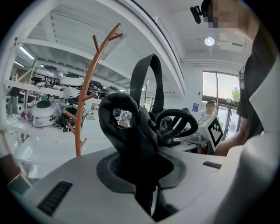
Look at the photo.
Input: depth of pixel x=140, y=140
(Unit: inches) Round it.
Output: 3 inches
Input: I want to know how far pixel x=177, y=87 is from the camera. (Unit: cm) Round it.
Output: 248 centimeters
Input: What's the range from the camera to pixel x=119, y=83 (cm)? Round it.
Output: 137 centimeters
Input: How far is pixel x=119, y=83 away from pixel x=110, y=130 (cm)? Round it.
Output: 151 centimeters
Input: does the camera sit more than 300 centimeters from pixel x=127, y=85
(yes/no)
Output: No
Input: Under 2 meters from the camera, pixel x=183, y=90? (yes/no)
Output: No
